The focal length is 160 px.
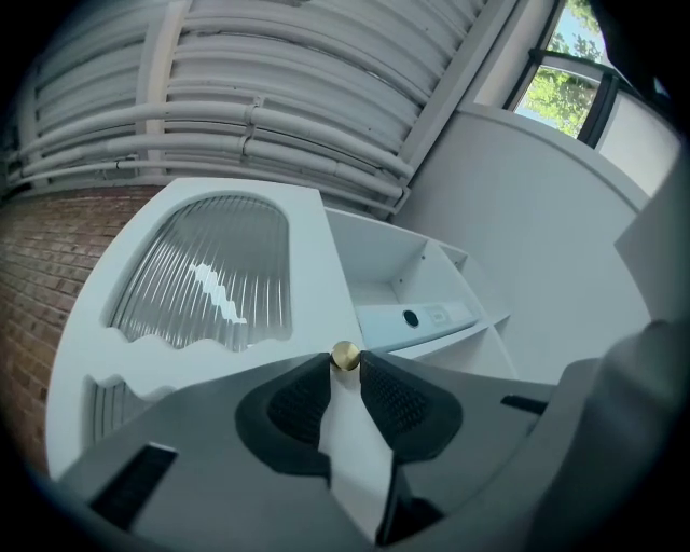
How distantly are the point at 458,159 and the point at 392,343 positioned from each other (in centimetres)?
124.8

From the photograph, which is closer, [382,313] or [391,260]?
[382,313]

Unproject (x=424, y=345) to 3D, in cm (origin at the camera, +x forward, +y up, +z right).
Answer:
(20.2, -9.9, 11.1)

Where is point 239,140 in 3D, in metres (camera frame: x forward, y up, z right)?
(0.586, 0.663, -0.516)

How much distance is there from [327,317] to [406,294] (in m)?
0.502

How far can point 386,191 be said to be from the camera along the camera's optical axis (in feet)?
3.155

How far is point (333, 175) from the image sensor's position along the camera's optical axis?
2.755 ft

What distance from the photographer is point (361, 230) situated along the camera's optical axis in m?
0.414

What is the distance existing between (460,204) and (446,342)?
3.192ft

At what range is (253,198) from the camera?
20.5 centimetres

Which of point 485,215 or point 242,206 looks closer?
point 242,206

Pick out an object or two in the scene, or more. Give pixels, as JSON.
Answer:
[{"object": "cabinet door", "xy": [306, 270]}, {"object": "knob", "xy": [343, 358]}]

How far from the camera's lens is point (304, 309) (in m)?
0.135

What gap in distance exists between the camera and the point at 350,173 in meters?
0.841

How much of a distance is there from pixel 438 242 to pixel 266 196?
55.5cm

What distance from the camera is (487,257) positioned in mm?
688

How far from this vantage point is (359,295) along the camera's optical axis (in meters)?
0.544

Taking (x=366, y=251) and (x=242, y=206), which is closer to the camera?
(x=242, y=206)
